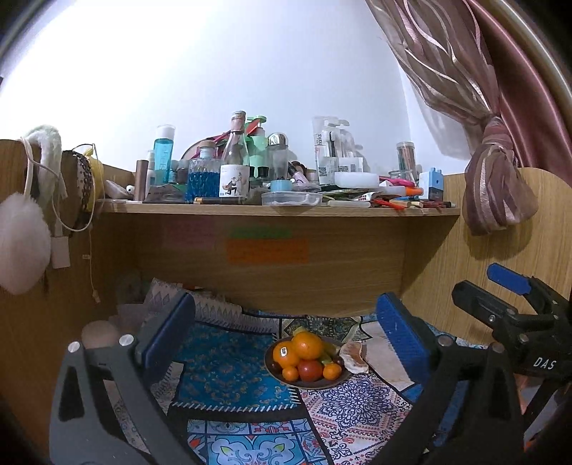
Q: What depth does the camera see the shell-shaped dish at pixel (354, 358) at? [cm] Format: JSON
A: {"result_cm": 38.0}
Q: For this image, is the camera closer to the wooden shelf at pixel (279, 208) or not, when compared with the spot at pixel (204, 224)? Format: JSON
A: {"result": true}
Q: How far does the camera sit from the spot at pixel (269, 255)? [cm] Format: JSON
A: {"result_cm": 55.0}
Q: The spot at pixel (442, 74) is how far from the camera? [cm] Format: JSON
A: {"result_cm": 27.8}
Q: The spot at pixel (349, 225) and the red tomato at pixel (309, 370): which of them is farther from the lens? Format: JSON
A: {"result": "spot at pixel (349, 225)"}
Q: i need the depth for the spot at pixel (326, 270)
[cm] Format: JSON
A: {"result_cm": 57.8}
